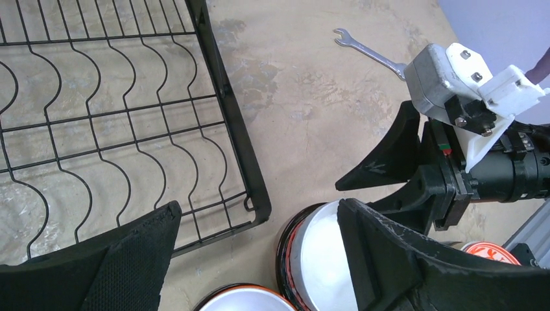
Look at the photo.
Q1. For point (x=372, y=89) and point (x=97, y=34), whose distance to the camera is larger?
A1. point (x=372, y=89)

Q2. In terms of distance from the camera, by what margin does point (x=206, y=39) exceed point (x=400, y=115), in m?
A2. 0.112

Q3. depth from camera for point (x=150, y=21)
(Unit: m)
A3. 0.362

Q4. In terms of distance from the camera, does point (x=183, y=38) exceed point (x=374, y=156)? Write 1 for yes and 0 for no.
A4. 1

Q5. Taking depth into account, what's the distance between point (x=97, y=34) and point (x=206, y=39), in m?
A5. 0.130

Q6. Could you work out the distance between point (x=150, y=21) and point (x=400, y=115), in m?
A6. 0.333

Q7. Length of the straight line joining point (x=183, y=38) and point (x=372, y=89), in m?
A7. 0.316

